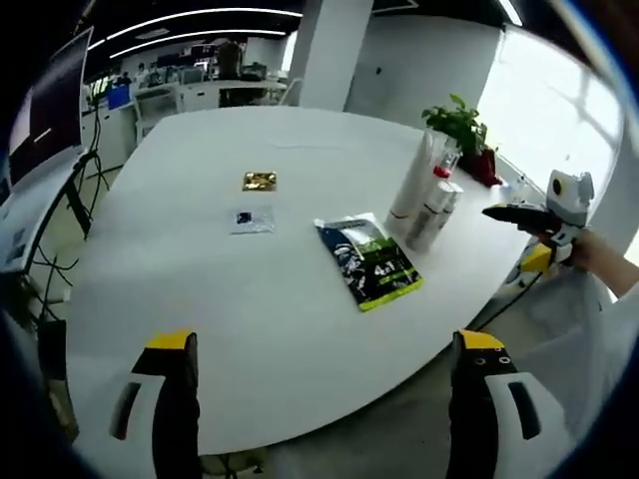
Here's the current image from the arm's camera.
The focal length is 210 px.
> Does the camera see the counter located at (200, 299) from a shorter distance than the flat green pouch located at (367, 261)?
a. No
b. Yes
b
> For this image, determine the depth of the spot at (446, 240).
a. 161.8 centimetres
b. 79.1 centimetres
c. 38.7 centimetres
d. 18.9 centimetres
c
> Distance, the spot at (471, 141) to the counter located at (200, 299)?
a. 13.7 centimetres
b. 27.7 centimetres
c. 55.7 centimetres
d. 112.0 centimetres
d
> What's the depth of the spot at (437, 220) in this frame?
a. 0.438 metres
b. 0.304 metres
b
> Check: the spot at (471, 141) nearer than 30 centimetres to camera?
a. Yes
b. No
b
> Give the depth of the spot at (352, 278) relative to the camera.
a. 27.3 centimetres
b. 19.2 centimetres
a
